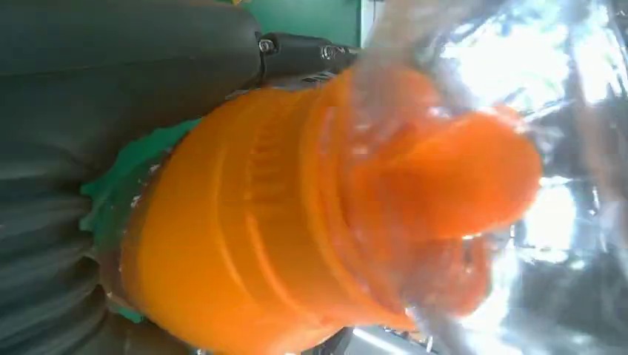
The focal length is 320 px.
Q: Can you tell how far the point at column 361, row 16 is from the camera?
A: Somewhere near 82.3 centimeters.
